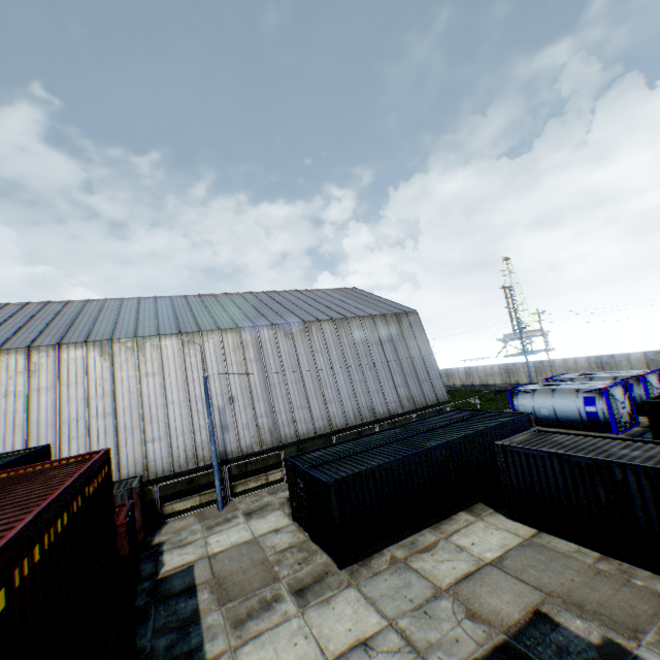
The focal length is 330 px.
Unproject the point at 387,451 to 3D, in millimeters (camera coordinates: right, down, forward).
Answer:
(2638, 5585, 15211)

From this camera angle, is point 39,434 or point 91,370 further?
point 91,370

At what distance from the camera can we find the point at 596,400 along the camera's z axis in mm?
21469

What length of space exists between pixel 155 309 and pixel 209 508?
18587 mm

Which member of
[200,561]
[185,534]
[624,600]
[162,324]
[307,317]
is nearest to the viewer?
[624,600]

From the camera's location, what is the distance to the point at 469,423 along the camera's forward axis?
1792cm

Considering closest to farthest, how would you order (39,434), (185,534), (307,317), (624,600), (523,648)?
1. (523,648)
2. (624,600)
3. (185,534)
4. (39,434)
5. (307,317)

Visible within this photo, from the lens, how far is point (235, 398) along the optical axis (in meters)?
24.5

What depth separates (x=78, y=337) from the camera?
22750mm

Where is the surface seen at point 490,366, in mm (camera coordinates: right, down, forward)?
(23067, 5266, 47469)

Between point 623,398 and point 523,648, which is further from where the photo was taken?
point 623,398

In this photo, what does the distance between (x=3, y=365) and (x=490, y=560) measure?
2721 cm

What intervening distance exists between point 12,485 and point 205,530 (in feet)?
41.5

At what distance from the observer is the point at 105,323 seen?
25906 millimetres

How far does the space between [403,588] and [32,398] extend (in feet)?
74.7

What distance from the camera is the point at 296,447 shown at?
24891 millimetres

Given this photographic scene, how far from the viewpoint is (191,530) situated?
1703cm

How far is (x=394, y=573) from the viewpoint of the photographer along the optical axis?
11039 millimetres

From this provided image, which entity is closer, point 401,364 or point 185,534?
point 185,534

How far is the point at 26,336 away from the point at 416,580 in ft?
89.5

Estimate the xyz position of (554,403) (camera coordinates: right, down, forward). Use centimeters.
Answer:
(1617, 532, 2380)

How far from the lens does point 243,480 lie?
73.8 feet

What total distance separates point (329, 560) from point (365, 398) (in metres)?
16.8
